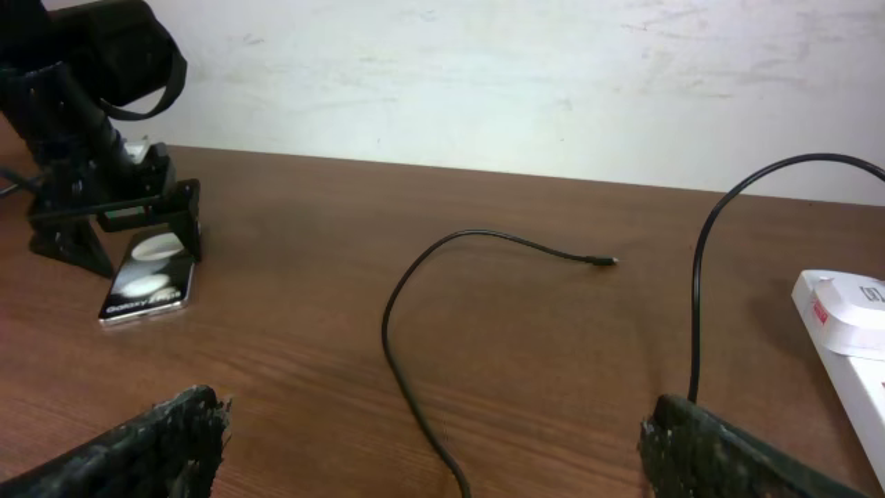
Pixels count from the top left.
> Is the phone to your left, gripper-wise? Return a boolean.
true
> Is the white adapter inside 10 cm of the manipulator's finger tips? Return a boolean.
false
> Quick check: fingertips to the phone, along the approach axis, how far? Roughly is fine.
31 cm
